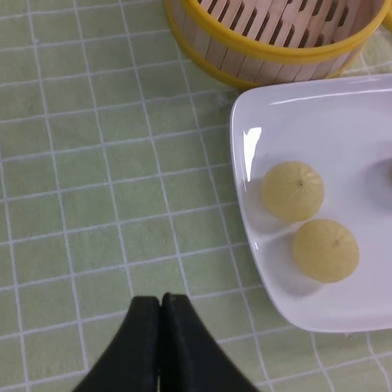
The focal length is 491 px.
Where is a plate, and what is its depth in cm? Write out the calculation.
Position in the image: (333, 109)
Edges: (347, 77), (377, 329)
Span in the image = sqrt((377 - 347)^2 + (329 - 77)^2) = 254 px
True span: about 24.7 cm
Depth = focal length * true span / span in the image = 491 * 24.7 / 254 = 47.7 cm
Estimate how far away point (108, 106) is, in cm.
49.6
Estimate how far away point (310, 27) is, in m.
0.499
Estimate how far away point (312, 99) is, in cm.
50.0
